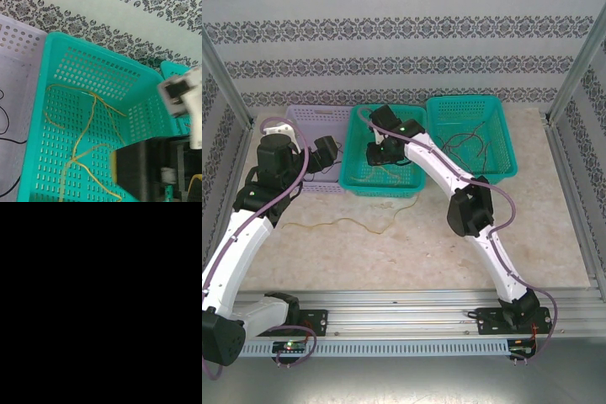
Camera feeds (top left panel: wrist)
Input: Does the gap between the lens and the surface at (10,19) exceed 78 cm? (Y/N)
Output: N
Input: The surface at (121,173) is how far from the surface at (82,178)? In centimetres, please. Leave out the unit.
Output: 18
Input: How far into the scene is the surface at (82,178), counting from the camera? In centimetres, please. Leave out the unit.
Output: 43
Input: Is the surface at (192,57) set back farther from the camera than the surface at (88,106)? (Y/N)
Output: Y
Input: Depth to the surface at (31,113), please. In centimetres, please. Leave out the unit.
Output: 33
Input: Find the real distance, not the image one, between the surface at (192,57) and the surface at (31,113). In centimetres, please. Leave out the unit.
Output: 48
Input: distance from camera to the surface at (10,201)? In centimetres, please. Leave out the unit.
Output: 30
